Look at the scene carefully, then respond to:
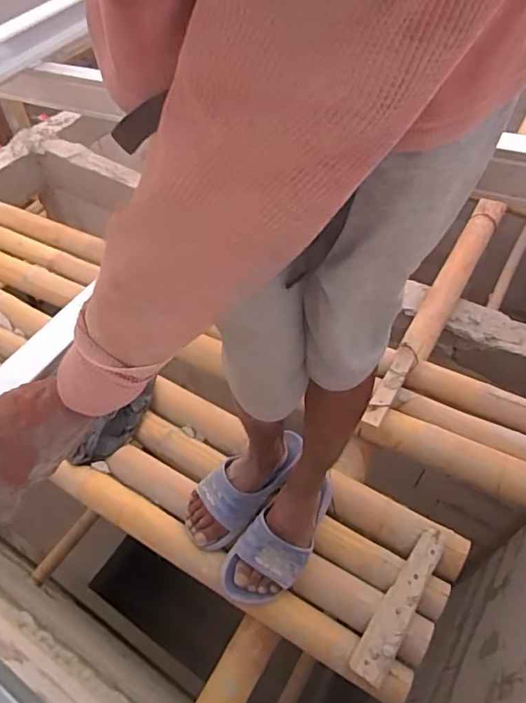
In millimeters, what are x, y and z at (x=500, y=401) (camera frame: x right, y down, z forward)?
(478, 101, 1059)

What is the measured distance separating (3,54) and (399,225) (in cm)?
96.6

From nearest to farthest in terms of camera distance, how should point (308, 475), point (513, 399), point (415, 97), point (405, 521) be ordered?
point (415, 97) → point (308, 475) → point (405, 521) → point (513, 399)

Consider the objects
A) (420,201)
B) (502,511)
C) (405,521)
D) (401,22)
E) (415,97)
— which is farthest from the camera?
(502,511)

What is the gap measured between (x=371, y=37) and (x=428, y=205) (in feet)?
0.907

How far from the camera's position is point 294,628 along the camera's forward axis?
0.843 meters

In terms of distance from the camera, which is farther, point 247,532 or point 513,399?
point 513,399

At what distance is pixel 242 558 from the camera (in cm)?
86.7

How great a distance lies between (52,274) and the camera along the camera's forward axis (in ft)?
4.418

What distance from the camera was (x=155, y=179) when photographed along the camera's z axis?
0.267 meters

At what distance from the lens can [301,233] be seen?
0.833ft

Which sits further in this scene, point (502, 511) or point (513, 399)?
point (502, 511)

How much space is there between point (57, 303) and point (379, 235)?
106.3cm

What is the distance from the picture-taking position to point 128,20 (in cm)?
37.2

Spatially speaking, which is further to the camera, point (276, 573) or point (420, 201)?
point (276, 573)

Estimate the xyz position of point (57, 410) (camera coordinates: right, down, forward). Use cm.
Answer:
(-14.5, 4.2, 36.6)

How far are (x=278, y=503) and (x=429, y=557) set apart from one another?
26.3cm

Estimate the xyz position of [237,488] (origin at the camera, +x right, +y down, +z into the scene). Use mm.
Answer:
(-44, 238, 906)

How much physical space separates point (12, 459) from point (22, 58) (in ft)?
3.129

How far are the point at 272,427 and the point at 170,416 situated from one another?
0.367m

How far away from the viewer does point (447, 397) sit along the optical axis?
3.555ft

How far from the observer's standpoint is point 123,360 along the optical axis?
0.332 meters

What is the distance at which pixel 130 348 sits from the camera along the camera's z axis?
32.6 centimetres
